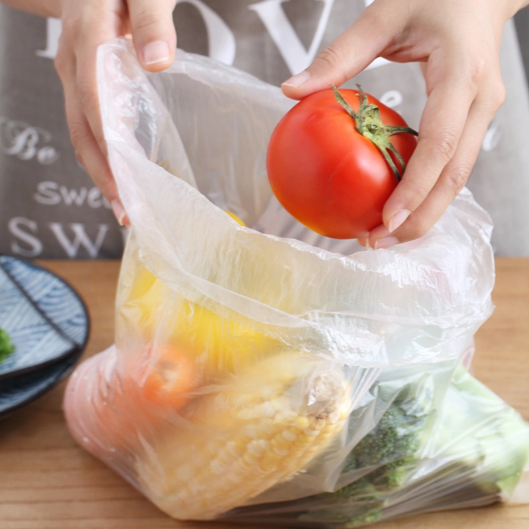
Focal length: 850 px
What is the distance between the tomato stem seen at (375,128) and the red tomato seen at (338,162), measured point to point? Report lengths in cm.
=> About 2.9 centimeters.
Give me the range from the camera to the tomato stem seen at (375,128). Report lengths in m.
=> Roughly 0.419 meters from the viewpoint.
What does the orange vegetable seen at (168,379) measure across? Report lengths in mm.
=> Probably around 29 millimeters.
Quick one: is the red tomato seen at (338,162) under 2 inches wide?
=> nope
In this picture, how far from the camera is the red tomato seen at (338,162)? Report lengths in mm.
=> It's about 407 millimeters away.
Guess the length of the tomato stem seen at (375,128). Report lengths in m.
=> Probably 0.054 meters.
